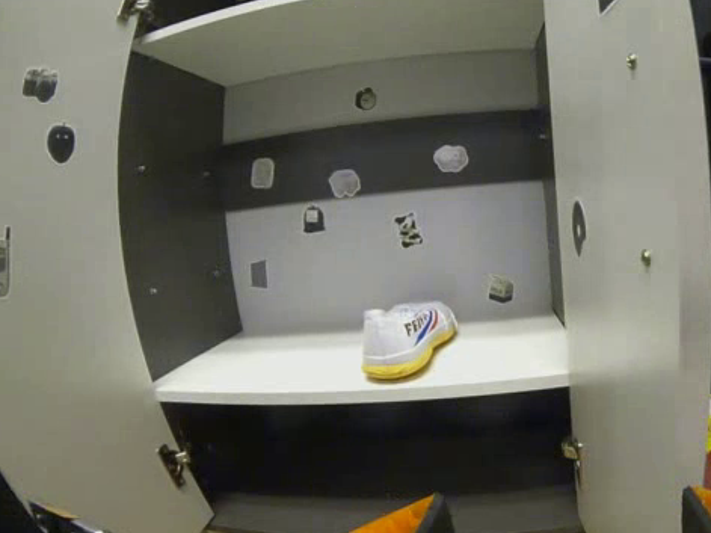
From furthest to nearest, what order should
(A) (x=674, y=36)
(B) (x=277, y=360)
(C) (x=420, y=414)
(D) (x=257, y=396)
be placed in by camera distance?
(C) (x=420, y=414), (B) (x=277, y=360), (D) (x=257, y=396), (A) (x=674, y=36)

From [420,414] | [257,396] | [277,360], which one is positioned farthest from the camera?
[420,414]

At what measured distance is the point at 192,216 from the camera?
2.269 ft

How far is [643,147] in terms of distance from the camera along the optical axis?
173 millimetres

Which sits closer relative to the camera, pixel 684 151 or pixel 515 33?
pixel 684 151

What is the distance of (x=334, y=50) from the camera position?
0.638m

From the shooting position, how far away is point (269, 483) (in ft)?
2.107

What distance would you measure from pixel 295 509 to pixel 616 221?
0.576 meters

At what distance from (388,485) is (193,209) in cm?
51.6

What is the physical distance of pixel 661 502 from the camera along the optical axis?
0.177 meters

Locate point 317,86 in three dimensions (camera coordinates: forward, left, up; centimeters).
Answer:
(72.9, 8.2, 31.7)

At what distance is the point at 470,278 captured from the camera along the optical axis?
2.352 ft

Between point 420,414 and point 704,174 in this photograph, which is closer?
point 704,174

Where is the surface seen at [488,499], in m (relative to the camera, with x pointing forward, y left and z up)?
(0.526, -0.141, -0.333)

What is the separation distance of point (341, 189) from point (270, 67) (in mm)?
250

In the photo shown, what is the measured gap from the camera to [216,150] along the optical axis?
2.479ft

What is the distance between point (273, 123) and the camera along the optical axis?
74.8cm

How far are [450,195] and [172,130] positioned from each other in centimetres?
43.6

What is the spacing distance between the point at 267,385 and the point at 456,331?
0.912 ft

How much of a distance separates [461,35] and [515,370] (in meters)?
0.506

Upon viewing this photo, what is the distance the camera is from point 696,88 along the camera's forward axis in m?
0.135

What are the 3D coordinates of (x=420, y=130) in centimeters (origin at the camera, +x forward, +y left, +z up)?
(70.6, -8.8, 23.3)

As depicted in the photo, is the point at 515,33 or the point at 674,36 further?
the point at 515,33
